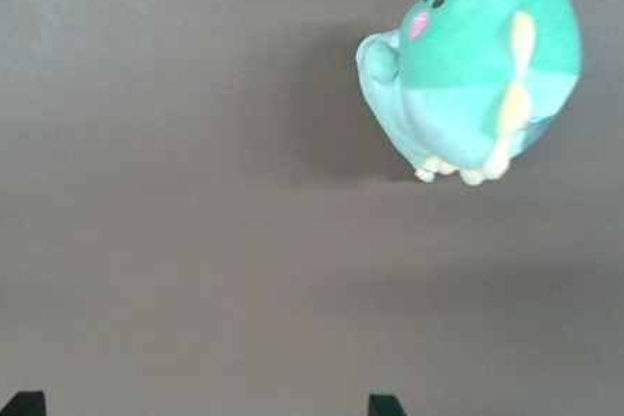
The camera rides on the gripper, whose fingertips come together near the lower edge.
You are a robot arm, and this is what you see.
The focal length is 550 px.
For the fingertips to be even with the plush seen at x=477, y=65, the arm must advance 16 centimetres.
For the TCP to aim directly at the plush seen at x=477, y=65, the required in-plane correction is 14 centimetres right and 12 centimetres up.
